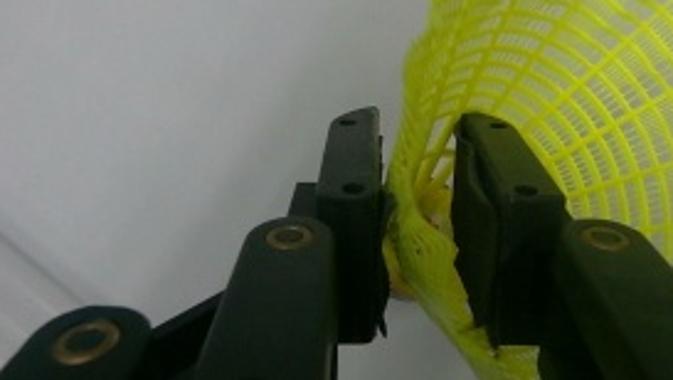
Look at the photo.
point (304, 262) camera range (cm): 7
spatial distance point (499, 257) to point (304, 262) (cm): 3
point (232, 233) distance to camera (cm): 15
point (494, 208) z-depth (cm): 8
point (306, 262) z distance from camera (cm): 7
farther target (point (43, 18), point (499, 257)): point (43, 18)
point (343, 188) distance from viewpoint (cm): 8
